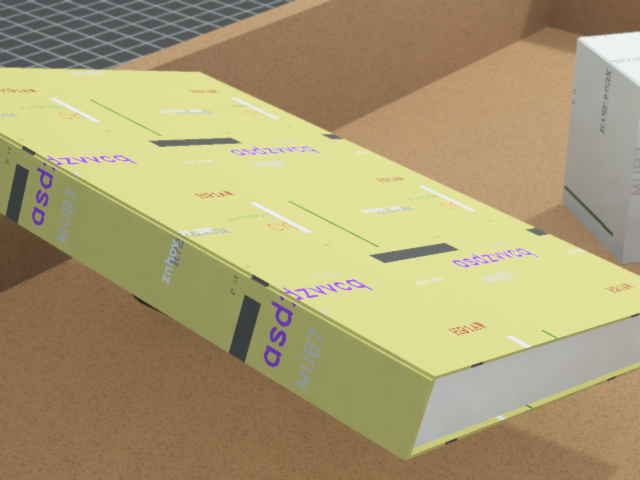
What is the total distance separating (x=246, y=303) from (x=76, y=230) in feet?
0.22

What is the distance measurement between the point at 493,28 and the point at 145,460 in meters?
0.43

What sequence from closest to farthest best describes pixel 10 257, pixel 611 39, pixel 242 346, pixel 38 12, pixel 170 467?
pixel 242 346 < pixel 170 467 < pixel 10 257 < pixel 611 39 < pixel 38 12

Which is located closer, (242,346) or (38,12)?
(242,346)

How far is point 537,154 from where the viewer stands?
2.218 feet

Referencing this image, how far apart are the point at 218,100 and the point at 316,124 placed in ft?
0.52

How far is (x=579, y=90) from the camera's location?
593mm

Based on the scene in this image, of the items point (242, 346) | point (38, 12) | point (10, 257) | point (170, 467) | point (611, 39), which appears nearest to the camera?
point (242, 346)

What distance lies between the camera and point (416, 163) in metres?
0.67

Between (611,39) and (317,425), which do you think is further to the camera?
(611,39)

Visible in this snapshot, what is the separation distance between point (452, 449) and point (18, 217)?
16.7cm

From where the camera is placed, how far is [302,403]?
1.582 ft

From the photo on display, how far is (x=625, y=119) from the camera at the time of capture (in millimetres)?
553

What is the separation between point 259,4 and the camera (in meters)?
0.90

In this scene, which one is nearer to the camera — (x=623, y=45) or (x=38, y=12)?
(x=623, y=45)

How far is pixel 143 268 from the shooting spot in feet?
1.25

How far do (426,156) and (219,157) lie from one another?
0.23m

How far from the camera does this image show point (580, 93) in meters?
0.59

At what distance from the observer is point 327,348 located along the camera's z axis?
13.50 inches

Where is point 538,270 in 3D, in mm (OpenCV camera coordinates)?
(71, 10, 434)

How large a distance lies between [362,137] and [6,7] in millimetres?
323

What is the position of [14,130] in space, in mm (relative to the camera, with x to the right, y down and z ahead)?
(-97, -35, 421)

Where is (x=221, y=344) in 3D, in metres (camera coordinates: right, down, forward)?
(-0.027, 0.029, 0.365)
